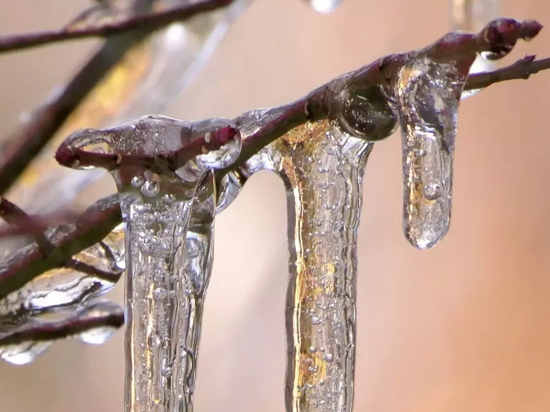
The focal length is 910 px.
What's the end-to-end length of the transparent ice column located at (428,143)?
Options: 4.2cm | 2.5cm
2.5cm
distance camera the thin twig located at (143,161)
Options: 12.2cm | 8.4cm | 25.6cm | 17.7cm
12.2cm
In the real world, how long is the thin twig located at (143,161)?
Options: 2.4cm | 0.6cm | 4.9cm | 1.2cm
2.4cm
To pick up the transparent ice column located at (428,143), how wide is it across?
0.7cm.
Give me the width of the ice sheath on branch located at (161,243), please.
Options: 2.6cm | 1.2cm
1.2cm
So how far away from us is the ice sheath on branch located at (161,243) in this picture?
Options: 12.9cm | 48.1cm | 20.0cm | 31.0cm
12.9cm
